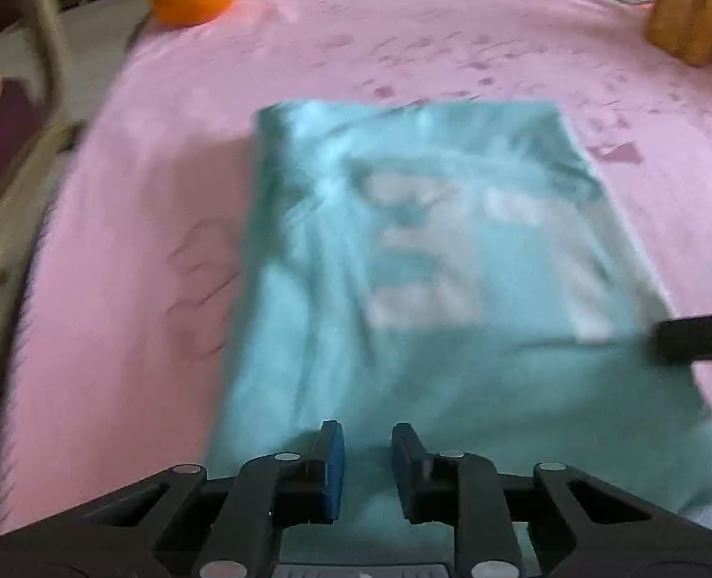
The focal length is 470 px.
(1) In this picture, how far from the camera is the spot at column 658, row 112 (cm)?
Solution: about 31.9 centimetres
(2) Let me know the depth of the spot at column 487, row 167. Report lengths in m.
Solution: about 0.241 metres
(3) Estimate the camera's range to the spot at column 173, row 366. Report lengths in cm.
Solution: about 18.7 centimetres
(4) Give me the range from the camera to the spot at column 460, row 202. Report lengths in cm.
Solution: about 22.3 centimetres
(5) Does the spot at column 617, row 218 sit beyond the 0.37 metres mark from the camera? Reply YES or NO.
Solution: NO
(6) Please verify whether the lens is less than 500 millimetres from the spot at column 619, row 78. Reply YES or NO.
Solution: YES
